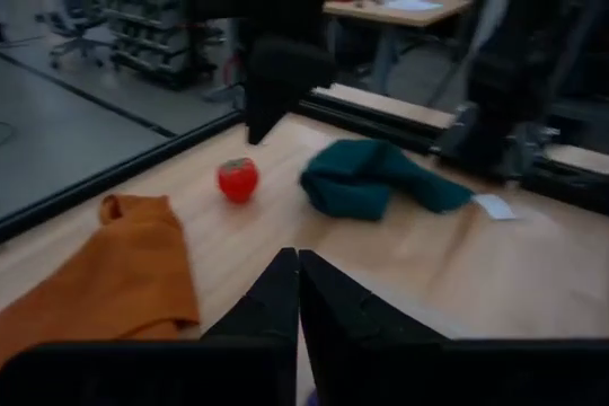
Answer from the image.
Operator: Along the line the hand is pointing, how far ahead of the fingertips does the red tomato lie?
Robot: 33.4 cm
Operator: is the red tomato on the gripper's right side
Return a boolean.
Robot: false
